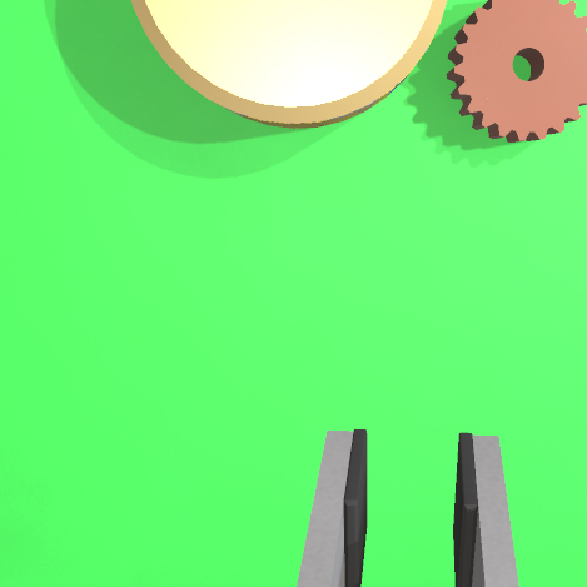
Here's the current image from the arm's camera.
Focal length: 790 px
side offset from the jaws to the gear at <548, 60>:
right by 37 millimetres
lateral correction for point <138, 531>:
left
required lateral move for point <59, 576>:
left
distance from fingertips to point <230, 454>:
155 millimetres
EE-frame vertical error the gear at <548, 60>:
up by 36 millimetres
point <138, 531> vertical displacement from end effector boresight, wrist camera:
down by 107 millimetres
gripper line to point <59, 576>, vertical (wrist cam):
down by 121 millimetres
